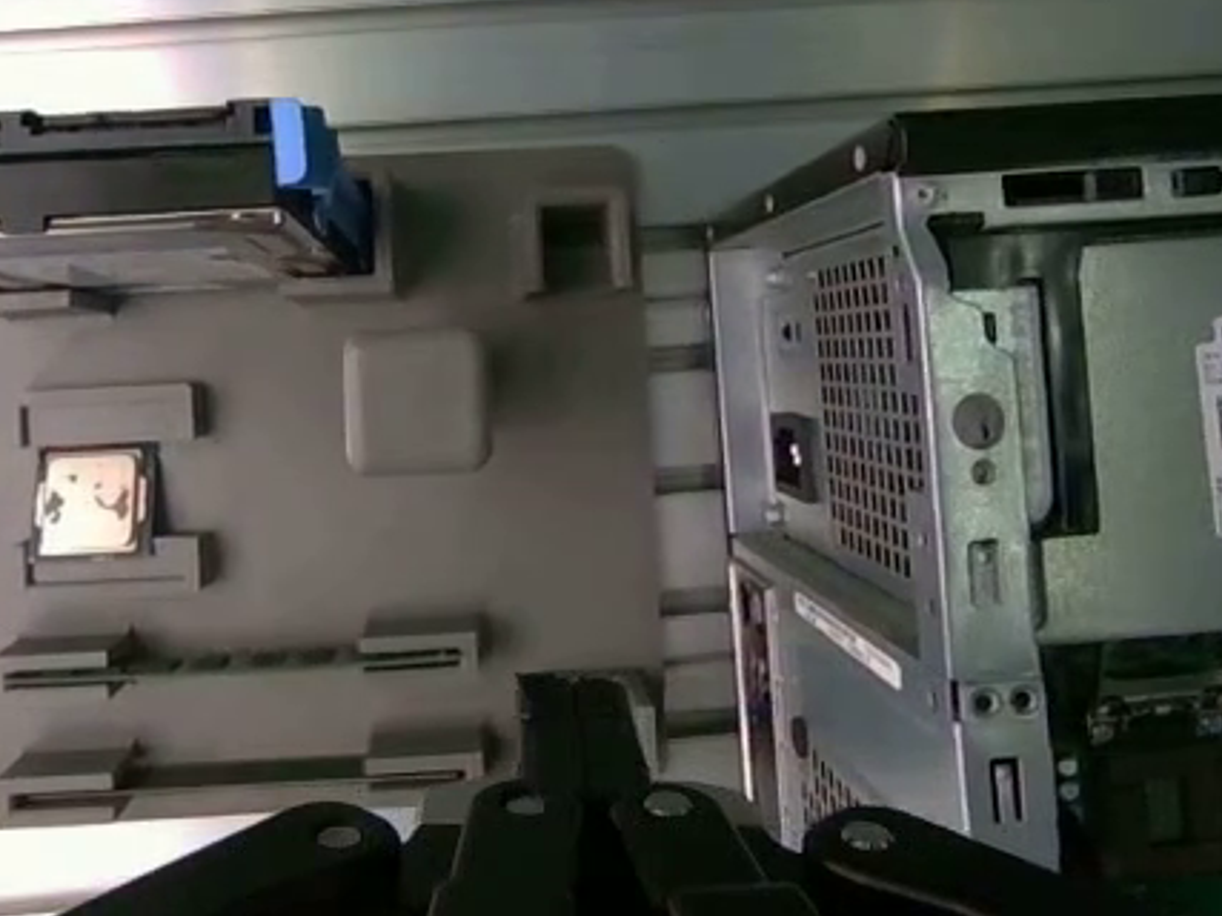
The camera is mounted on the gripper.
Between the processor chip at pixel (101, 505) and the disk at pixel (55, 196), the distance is 16.2 cm.
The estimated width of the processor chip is 3.6 cm.
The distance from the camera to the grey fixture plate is 36.2 cm.
